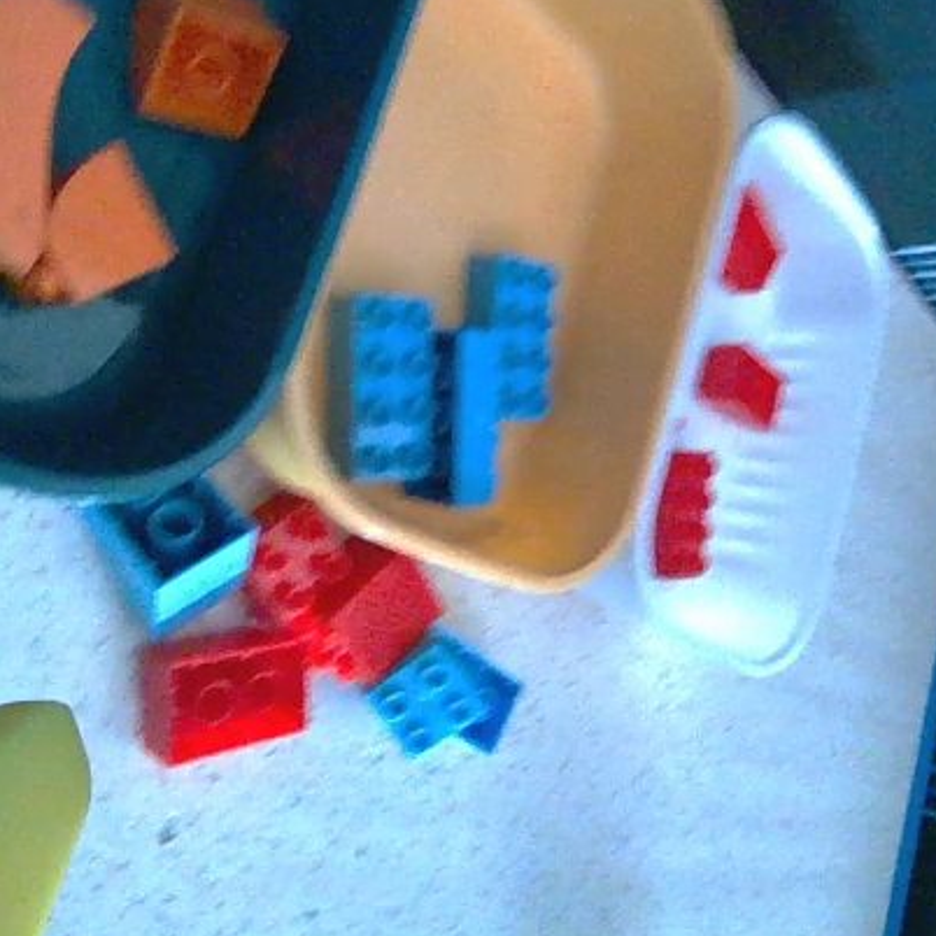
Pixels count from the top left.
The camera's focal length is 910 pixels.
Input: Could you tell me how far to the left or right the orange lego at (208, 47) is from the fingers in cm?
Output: 9.2 cm left
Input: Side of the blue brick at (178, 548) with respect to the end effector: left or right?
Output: left
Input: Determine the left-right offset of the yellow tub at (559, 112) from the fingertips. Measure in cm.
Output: 1.1 cm right
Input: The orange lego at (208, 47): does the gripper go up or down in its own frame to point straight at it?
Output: up
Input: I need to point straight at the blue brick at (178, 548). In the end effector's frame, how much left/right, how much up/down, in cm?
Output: 9.9 cm left, 7.5 cm down
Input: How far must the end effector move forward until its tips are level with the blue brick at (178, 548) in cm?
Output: 14.1 cm
